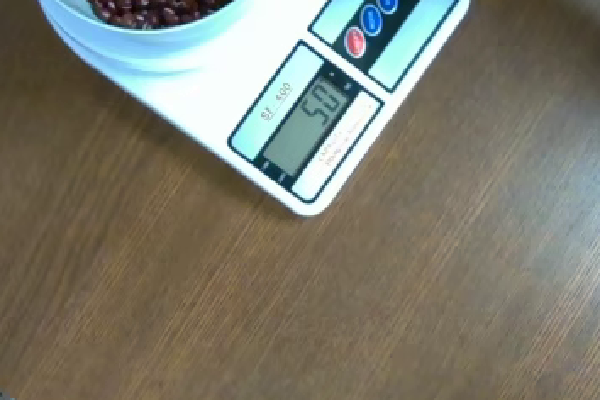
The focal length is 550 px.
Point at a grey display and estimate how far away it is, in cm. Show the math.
Location: (324, 104)
Opposite edges: (278, 165), (335, 87)
Apparent size = sqrt((335 - 278)^2 + (165 - 87)^2) = 97 px
Real size: about 5.1 cm
Distance = focal length * real size / apparent size = 550 * 5.1 / 97 = 28.9 cm
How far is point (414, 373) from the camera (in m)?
0.302
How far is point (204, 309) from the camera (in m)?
0.305
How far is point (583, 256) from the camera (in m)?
0.302
